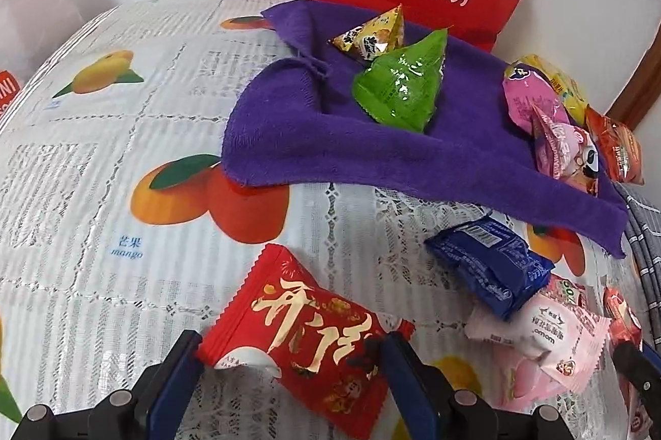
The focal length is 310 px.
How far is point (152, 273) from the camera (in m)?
0.130
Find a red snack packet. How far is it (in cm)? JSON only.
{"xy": [285, 325], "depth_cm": 10.8}
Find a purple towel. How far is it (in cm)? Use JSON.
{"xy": [296, 126], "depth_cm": 13.6}
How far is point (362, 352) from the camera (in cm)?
11.0
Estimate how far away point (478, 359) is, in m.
0.130
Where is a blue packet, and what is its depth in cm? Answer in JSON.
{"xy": [487, 254], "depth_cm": 13.2}
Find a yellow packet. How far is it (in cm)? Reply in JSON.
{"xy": [380, 35], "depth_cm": 18.0}
